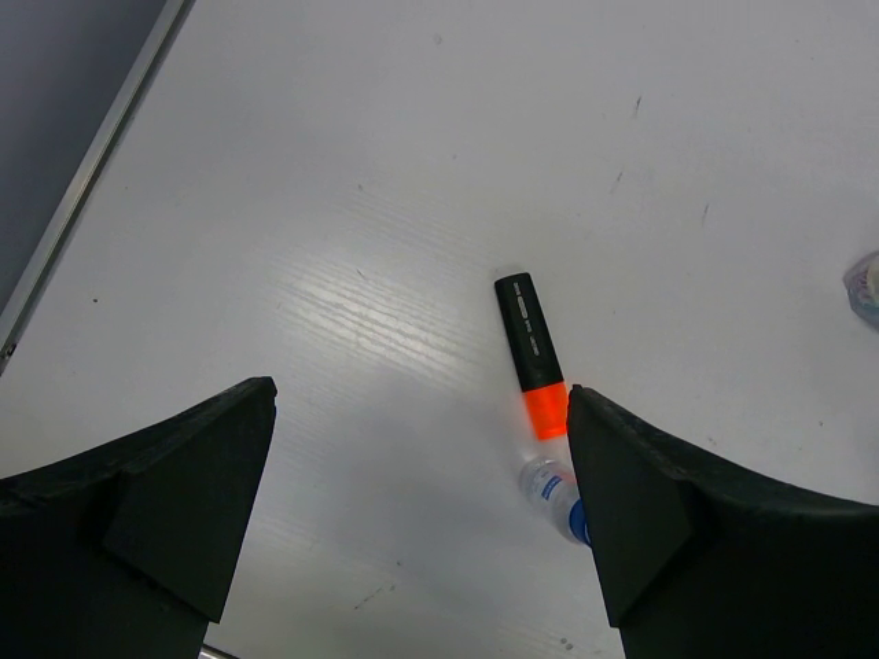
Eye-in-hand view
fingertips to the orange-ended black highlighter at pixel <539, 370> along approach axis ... 11.2 centimetres
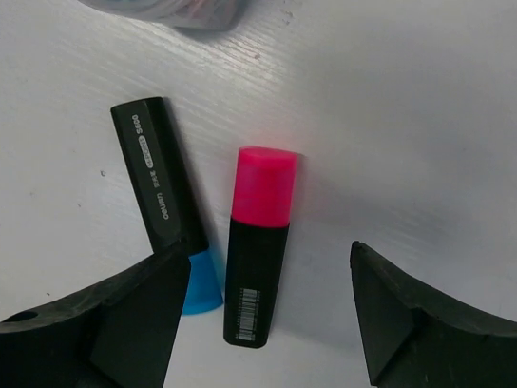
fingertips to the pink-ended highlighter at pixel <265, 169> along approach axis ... 3.0 centimetres
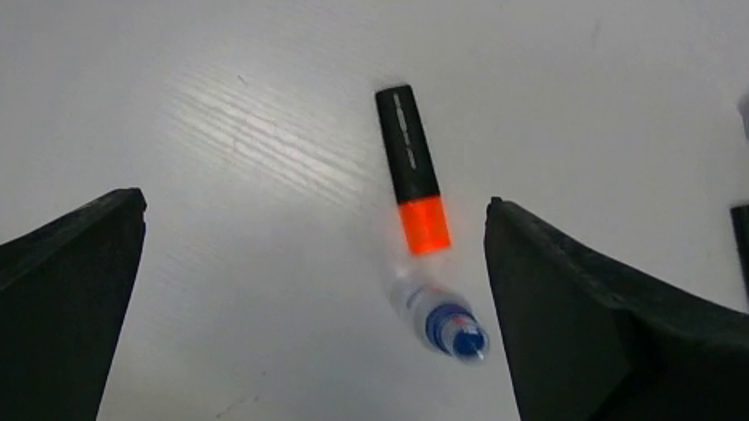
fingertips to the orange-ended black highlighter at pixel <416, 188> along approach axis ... 13.8 centimetres
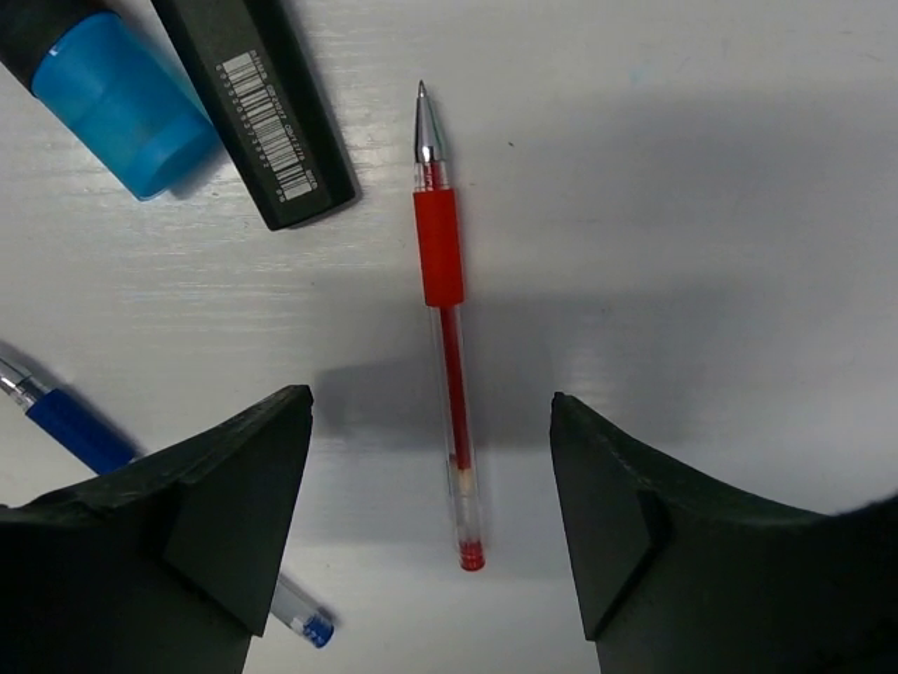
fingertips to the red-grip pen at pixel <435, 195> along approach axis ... 3.1 centimetres
